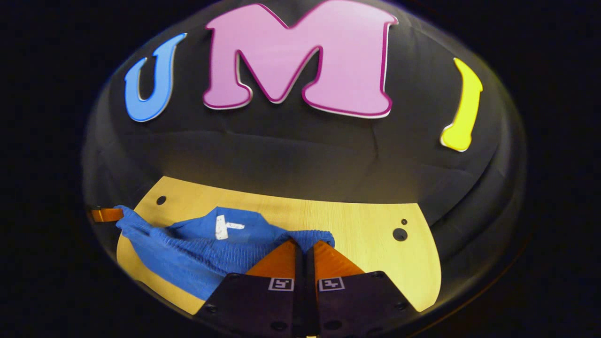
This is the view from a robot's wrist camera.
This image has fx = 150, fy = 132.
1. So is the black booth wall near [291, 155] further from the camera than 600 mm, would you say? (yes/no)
No.
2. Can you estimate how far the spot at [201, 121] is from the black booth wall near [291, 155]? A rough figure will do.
233 mm.
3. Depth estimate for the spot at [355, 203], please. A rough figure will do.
446 mm.
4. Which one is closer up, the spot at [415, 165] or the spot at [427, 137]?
The spot at [427, 137].
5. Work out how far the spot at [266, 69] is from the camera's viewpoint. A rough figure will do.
183 mm.
